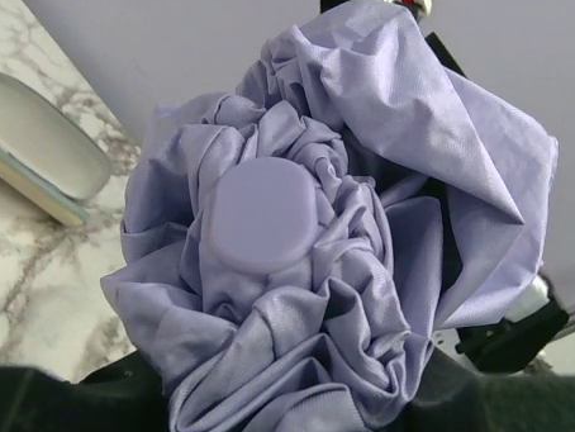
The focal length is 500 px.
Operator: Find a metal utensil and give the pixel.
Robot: Can't see any metal utensil
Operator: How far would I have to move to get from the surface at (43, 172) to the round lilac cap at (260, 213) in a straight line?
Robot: 63.3 centimetres
